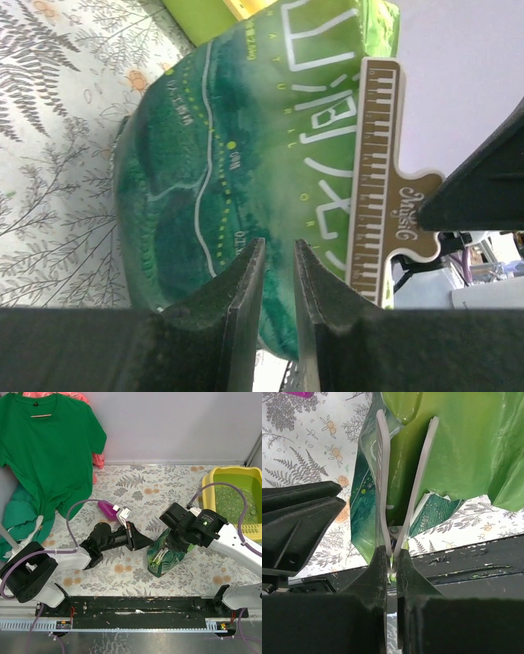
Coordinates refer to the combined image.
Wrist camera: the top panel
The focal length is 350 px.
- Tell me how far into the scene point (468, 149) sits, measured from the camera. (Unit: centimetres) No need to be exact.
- 67 centimeters.
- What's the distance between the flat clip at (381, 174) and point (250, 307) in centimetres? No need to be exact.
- 9 centimeters.
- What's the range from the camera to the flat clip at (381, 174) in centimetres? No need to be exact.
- 16 centimeters.
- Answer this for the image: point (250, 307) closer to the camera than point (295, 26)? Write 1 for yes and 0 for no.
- 1
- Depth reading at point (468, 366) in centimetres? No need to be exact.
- 3 centimeters.
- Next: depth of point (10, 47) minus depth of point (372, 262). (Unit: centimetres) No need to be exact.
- 9 centimeters.
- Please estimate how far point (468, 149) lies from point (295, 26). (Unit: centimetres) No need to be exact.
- 63 centimeters.
